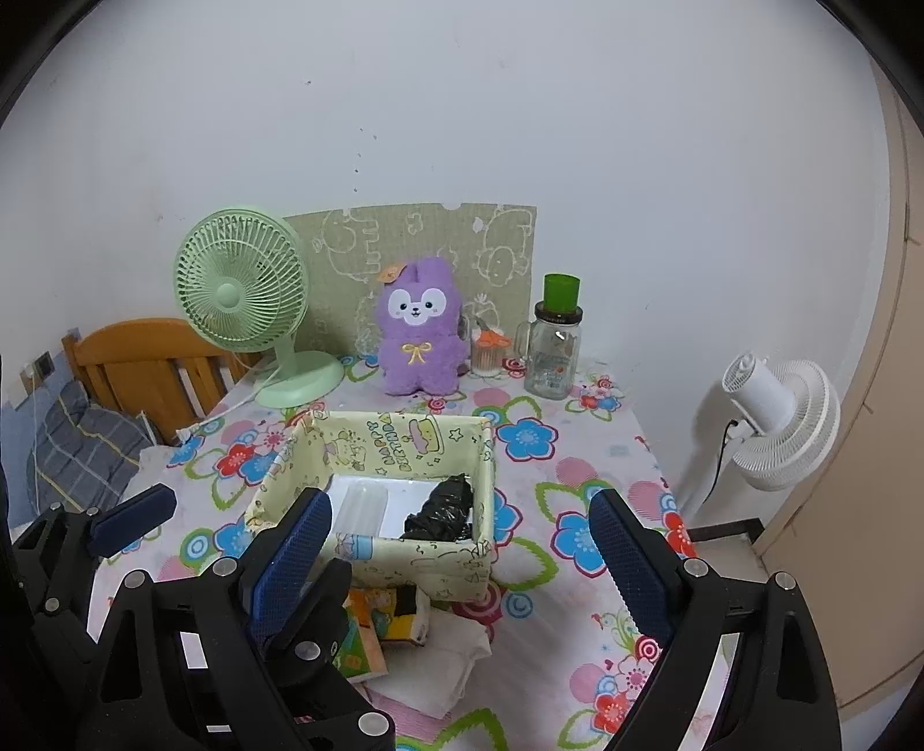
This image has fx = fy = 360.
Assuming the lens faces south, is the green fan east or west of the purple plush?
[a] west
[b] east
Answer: [b] east
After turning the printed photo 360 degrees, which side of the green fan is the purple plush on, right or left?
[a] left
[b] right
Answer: [b] right
